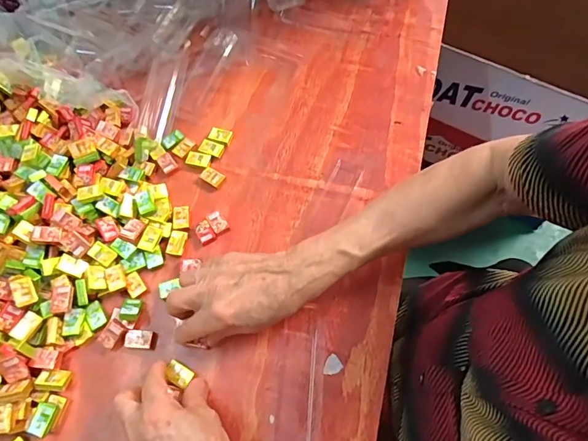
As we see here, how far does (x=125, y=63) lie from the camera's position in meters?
0.520

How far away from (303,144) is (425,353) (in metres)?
0.267

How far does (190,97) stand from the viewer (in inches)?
20.42

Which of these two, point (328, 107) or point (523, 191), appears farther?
point (328, 107)

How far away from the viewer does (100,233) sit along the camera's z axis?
43.4cm

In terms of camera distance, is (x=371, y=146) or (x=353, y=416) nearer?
(x=353, y=416)

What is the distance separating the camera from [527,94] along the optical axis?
886 mm

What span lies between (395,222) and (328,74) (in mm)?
262

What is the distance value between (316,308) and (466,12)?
0.993 meters

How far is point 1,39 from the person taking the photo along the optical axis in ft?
1.624

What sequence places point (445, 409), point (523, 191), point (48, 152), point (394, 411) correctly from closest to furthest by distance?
point (523, 191) → point (445, 409) → point (394, 411) → point (48, 152)

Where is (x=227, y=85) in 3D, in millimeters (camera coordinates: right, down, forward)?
(-85, -173, 536)

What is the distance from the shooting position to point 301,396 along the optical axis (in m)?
0.370

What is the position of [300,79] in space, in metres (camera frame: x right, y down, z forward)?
(0.009, -0.179, 0.530)

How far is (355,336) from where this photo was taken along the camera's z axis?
1.279 ft

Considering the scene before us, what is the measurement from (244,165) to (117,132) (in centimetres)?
15.1

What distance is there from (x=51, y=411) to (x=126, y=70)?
390mm

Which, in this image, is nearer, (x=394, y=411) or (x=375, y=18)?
(x=394, y=411)

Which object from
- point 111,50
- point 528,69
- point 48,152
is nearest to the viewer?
point 48,152

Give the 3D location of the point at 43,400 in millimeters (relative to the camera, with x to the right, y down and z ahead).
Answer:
(-222, 160, 371)

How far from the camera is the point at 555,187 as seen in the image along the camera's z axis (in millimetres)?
294

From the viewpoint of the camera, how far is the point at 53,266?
41.2 centimetres
